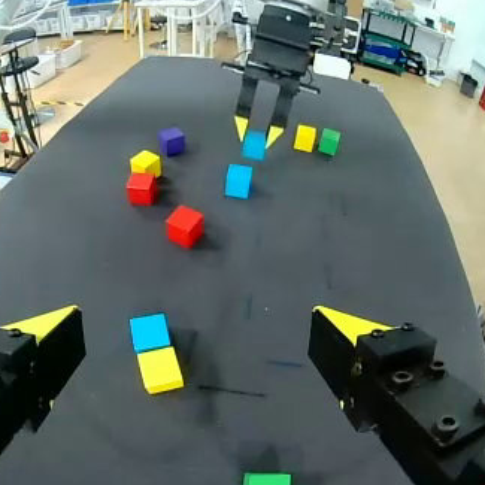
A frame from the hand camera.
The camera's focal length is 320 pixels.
If the image were mirrored left to right before planning, on which side, left or right, would the yellow cube @ (160, 369) appear?
right
Which way does the yellow cube @ (160, 369) travel if it's shoved outward, away from the photo's middle, right or left?
left
